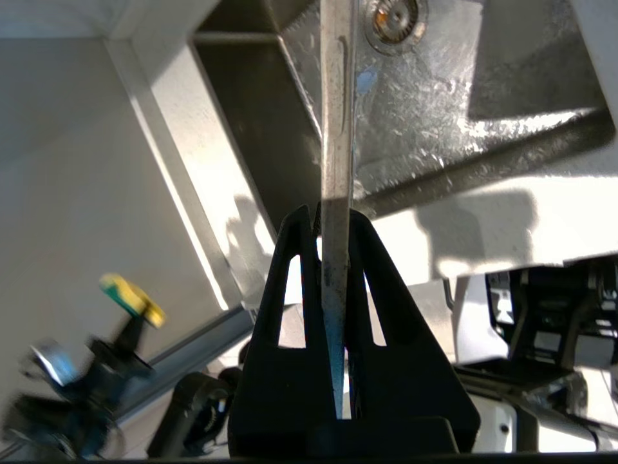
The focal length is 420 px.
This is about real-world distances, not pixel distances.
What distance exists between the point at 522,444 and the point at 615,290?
2.689 feet

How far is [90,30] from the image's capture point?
810 mm

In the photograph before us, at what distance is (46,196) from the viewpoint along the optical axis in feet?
2.450

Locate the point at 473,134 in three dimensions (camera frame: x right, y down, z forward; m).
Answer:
(0.254, -0.151, 0.658)

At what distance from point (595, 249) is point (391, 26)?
0.493 meters

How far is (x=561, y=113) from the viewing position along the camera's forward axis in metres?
0.562

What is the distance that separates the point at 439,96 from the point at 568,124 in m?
0.195

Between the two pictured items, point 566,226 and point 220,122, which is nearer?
point 566,226

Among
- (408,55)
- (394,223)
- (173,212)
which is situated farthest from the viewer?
(173,212)

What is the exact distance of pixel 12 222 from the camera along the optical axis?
2.301 feet

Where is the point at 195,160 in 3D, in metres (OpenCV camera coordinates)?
(-0.229, -0.144, 0.824)

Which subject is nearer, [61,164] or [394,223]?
[394,223]

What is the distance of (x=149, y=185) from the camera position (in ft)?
2.882

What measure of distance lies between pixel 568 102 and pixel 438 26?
225 mm

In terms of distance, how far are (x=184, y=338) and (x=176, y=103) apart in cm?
46.9

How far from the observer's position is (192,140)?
811mm

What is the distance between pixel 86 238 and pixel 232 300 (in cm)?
30.6

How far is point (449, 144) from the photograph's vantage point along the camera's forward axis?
690mm

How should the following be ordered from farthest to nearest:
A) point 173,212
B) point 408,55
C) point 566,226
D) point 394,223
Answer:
point 173,212
point 408,55
point 394,223
point 566,226

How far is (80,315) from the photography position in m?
0.722

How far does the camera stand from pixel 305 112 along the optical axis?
857mm

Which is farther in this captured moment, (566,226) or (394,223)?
(394,223)

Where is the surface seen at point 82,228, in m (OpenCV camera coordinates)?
(-0.434, -0.007, 0.772)
